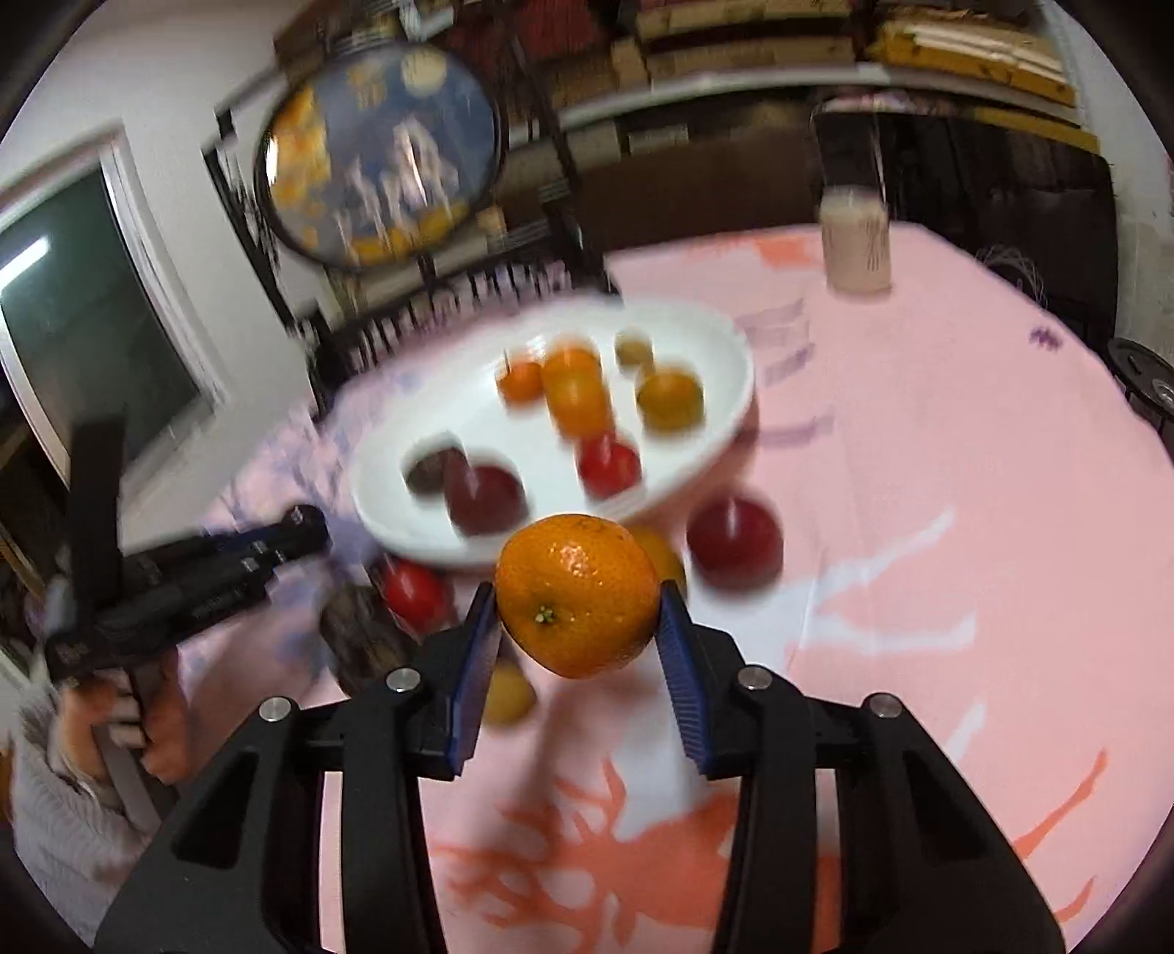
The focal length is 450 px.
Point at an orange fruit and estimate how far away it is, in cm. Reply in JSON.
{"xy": [577, 584], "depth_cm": 10.0}
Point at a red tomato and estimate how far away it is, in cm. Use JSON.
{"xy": [609, 465], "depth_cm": 19.9}
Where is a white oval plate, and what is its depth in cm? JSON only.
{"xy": [458, 402], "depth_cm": 34.1}
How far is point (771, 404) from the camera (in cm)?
23.9
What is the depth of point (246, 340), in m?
1.062
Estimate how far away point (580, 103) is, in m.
0.839
